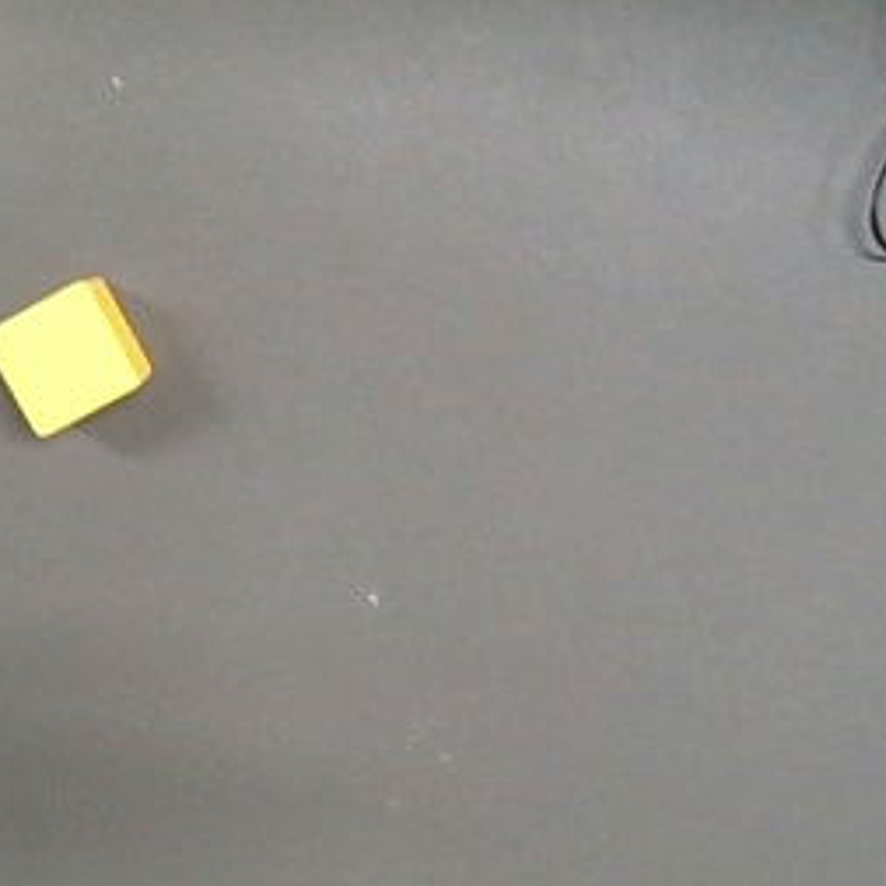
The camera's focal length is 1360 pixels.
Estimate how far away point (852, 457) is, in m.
0.617
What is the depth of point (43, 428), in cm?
56.8
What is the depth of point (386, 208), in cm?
59.9
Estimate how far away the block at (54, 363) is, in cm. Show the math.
True size: about 5.5 cm
Endpoints: (11, 387), (127, 323)
Size in pixels = sqrt((127 - 11)^2 + (387 - 323)^2) = 132 px
Depth = focal length * true size / size in pixels = 1360 * 5.5 / 132 = 56.7 cm
